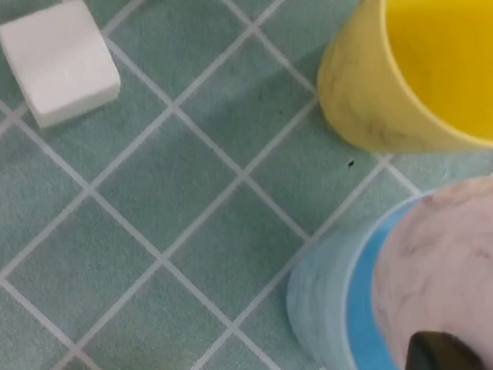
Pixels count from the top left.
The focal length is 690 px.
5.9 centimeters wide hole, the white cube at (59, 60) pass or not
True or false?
True.
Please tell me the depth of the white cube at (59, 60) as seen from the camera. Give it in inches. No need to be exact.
10 inches.
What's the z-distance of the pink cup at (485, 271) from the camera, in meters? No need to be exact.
0.11 meters.
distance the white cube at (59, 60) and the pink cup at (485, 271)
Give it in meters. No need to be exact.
0.19 meters.
